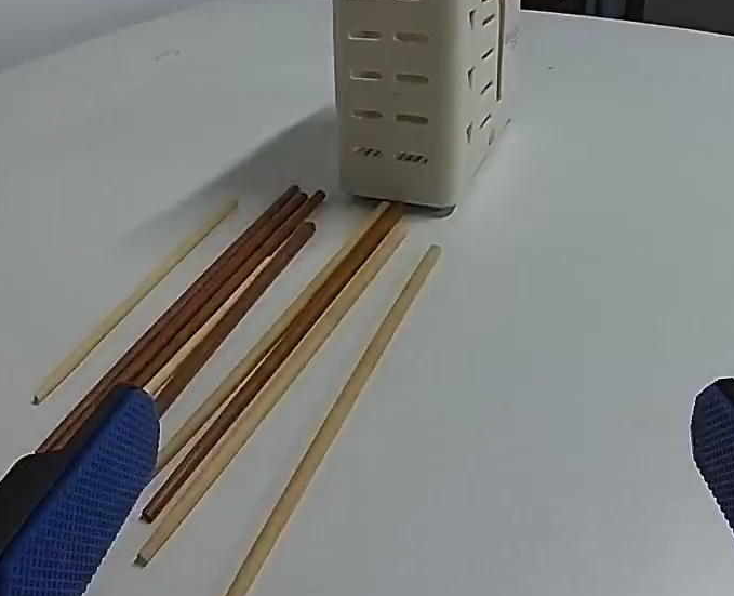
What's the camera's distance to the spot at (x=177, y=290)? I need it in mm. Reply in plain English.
It's about 331 mm away.
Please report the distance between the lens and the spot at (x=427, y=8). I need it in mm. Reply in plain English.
316 mm from the camera.
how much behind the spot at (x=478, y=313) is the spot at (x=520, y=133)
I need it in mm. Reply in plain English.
I'd say 200 mm.
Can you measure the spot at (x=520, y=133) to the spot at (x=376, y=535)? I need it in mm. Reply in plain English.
They're about 388 mm apart.
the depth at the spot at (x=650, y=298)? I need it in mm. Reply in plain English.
It's about 316 mm away.
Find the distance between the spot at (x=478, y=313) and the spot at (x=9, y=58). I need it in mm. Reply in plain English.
They're about 865 mm apart.
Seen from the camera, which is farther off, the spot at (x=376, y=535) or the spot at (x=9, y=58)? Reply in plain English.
The spot at (x=9, y=58), I'd say.
